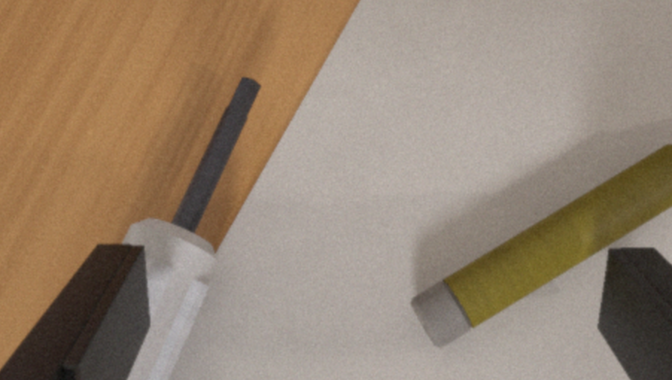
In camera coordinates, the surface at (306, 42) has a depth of 211 mm.
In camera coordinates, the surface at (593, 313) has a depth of 167 mm.
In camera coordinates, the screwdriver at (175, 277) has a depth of 165 mm.
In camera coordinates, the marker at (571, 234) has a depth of 162 mm.
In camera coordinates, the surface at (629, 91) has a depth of 186 mm.
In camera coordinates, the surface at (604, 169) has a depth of 179 mm.
